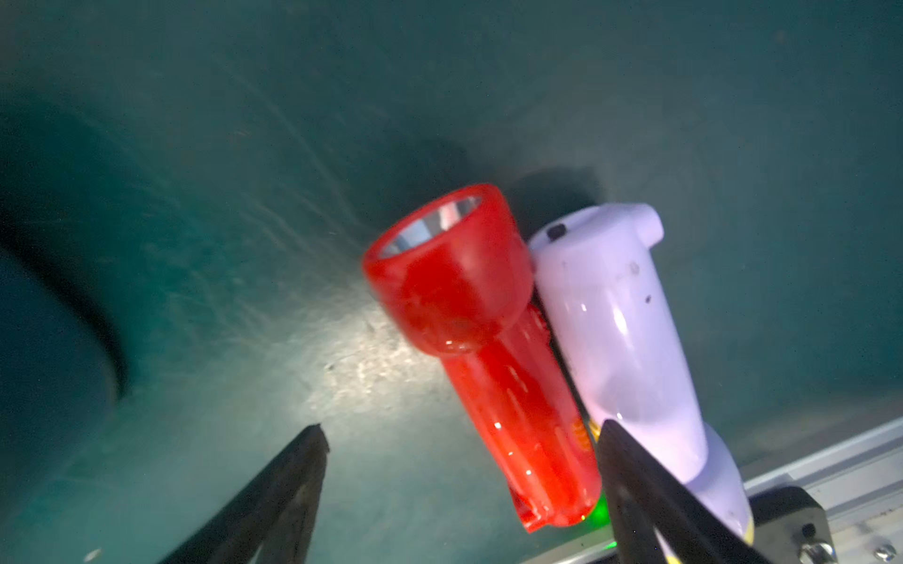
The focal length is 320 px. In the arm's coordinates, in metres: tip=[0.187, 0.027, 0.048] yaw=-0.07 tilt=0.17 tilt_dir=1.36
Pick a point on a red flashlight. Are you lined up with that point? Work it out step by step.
Red flashlight: pixel (447, 267)
Where the gripper would land: (449, 361)
Offset right in the picture ~ -0.002 m
Offset up in the picture ~ 0.054 m
Picture right, in the arm's axes = (cos(yaw), sin(yaw)) = (cos(-0.07), sin(-0.07)) = (0.998, -0.070)
Picture up, in the arm's axes = (-sin(yaw), cos(yaw)) = (0.070, 0.998)
Move = offset right * picture right + offset up * picture up = -0.002 * (0.998, -0.070) + 0.054 * (0.070, 0.998) = (0.002, 0.054) m
Goal = tip + move = (0.187, 0.027) + (0.002, 0.054) = (0.189, 0.081) m
Length of the move = sqrt(0.002**2 + 0.054**2) = 0.054 m
Lined up (within 0.02 m)? 0.054 >= 0.02, so no
